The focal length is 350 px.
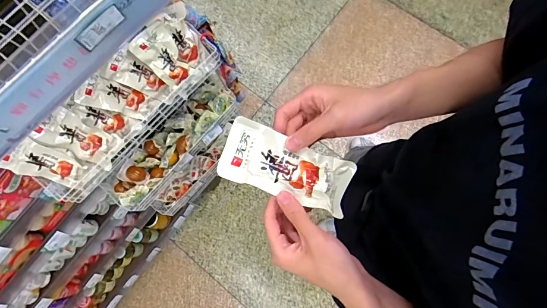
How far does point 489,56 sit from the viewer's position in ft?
1.400

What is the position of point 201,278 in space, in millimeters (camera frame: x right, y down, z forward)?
(-329, 567, 1571)

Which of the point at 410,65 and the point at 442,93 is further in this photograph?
the point at 410,65

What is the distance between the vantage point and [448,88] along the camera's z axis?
0.410 m

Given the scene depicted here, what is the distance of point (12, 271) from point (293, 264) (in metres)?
0.864

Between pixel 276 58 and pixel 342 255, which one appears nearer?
pixel 342 255

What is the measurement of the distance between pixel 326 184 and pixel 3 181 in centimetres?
65.2

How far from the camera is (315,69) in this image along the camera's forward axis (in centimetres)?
173.8

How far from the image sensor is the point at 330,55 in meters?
1.744

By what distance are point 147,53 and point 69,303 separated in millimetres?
1106

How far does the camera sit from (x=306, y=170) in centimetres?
40.3

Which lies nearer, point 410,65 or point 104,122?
point 104,122

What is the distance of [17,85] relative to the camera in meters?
0.383

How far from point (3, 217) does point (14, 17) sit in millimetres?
498

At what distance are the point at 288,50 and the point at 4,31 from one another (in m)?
1.450

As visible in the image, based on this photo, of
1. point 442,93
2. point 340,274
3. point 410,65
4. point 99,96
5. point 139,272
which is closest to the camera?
point 340,274

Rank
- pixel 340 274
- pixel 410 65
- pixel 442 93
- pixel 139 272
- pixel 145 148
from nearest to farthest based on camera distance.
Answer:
1. pixel 340 274
2. pixel 442 93
3. pixel 145 148
4. pixel 139 272
5. pixel 410 65

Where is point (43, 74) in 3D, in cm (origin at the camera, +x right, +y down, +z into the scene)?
(-26.8, -9.2, 40.2)

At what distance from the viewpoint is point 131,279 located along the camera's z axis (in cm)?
148.4

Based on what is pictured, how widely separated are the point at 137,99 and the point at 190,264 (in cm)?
112.3

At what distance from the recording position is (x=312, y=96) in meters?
0.405

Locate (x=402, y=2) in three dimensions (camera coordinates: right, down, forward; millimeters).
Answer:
(664, -777, 1773)

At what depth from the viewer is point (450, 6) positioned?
1.753 metres
